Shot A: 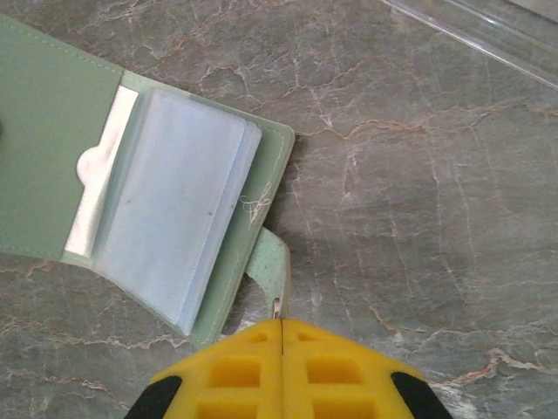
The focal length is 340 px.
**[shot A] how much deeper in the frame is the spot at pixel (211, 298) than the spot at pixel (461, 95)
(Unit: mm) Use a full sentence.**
How much farther the spot at pixel (211, 298) is than the spot at pixel (461, 95) from the camera: 22 mm.

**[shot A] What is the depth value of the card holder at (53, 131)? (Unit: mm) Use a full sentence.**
Looking through the camera, the card holder at (53, 131) is about 175 mm away.

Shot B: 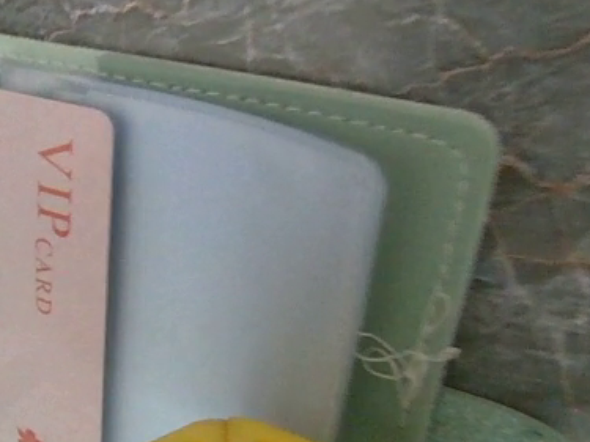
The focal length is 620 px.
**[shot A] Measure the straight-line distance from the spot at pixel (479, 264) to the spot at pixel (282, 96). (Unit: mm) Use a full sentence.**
Measured in 3D, the distance from the spot at pixel (479, 264) to the spot at pixel (282, 96) is 103 mm.

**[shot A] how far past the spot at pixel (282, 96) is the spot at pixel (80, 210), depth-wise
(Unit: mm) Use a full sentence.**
Depth-wise, the spot at pixel (80, 210) exceeds the spot at pixel (282, 96) by 24 mm.

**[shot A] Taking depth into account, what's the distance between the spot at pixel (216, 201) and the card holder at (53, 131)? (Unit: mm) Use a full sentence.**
The 3D distance between the spot at pixel (216, 201) and the card holder at (53, 131) comes to 104 mm.

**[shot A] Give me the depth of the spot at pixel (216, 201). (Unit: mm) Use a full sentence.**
The distance from the camera to the spot at pixel (216, 201) is 142 mm.

